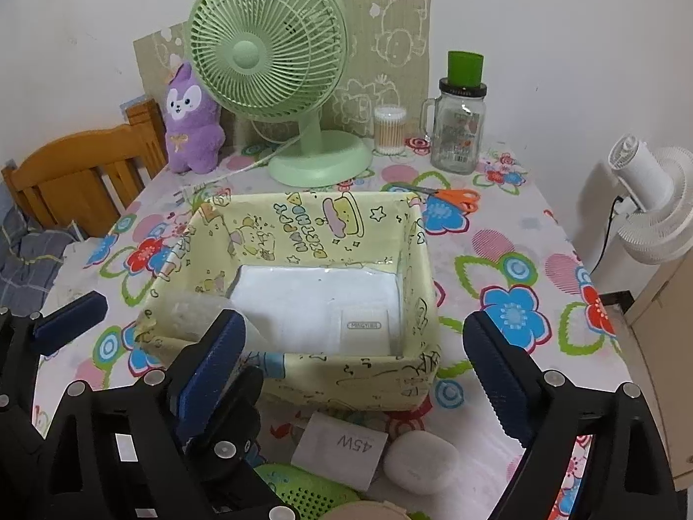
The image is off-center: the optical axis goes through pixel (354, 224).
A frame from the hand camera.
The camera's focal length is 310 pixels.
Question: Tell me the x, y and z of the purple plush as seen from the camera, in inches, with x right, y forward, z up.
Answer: (-11.3, 18.3, 7.8)

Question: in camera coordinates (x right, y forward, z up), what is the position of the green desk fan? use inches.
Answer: (-3.8, 11.4, 7.7)

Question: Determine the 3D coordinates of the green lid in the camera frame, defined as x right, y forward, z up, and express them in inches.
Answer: (6.1, 14.2, 8.9)

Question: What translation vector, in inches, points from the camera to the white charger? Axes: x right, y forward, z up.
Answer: (0.4, 10.4, -3.4)

